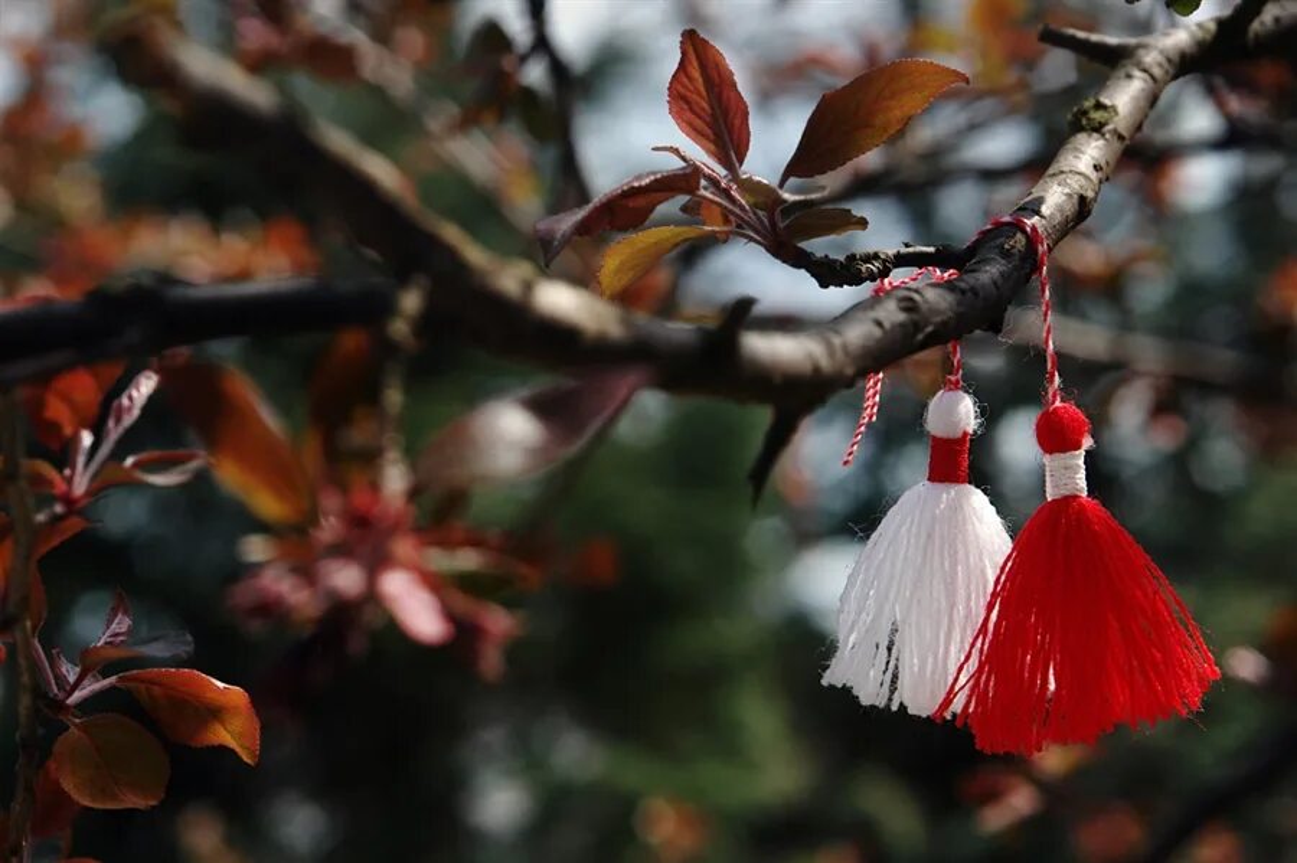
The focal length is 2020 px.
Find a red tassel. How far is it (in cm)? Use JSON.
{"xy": [1077, 623], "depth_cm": 30.4}
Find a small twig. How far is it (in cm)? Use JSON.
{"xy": [1090, 43], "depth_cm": 33.6}
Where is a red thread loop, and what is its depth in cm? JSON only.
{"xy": [878, 376], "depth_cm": 30.5}
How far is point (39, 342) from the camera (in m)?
0.21
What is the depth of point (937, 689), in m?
0.32
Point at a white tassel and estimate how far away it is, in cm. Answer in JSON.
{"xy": [921, 579], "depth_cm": 32.0}
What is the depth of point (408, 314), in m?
0.23
